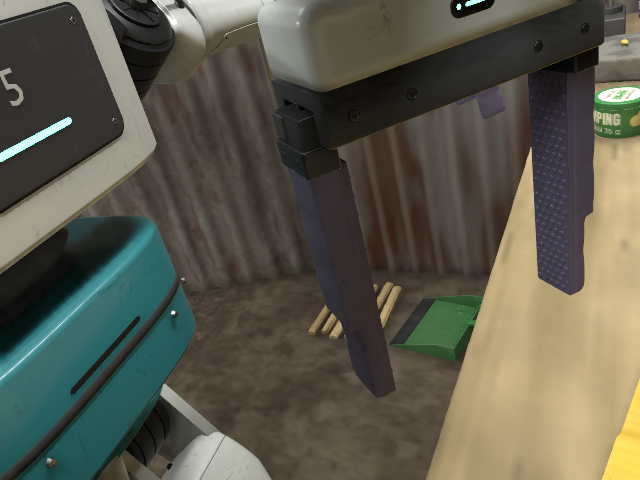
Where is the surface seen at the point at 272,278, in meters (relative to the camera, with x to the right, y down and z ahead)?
(-0.183, 0.148, 2.212)

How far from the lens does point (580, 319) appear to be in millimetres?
482

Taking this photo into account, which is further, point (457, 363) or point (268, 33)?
point (457, 363)

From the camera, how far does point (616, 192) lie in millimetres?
644

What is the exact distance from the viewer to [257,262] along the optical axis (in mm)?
2201

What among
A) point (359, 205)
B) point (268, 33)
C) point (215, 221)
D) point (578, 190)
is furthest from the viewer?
point (215, 221)

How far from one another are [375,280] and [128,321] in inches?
64.63

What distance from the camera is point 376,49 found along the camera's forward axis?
0.634 ft

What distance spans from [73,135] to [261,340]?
1564mm

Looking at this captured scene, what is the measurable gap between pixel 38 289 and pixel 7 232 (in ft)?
0.313

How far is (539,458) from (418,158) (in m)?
1.473

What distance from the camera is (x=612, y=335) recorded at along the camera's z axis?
45.8 cm

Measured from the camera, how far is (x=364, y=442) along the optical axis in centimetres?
143.8

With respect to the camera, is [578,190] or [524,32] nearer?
[524,32]

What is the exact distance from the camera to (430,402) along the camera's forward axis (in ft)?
4.920

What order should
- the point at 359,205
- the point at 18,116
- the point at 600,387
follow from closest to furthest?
the point at 18,116 < the point at 600,387 < the point at 359,205

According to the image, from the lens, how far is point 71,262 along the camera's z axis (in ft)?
1.503

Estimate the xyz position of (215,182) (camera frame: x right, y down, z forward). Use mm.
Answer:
(-366, -202, 2017)

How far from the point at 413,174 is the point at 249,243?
68.5 centimetres

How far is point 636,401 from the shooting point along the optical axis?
395mm

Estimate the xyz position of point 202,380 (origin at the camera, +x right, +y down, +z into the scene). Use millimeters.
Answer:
(-365, 436, 1787)

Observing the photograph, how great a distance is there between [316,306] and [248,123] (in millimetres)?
662

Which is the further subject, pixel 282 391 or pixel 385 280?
pixel 385 280
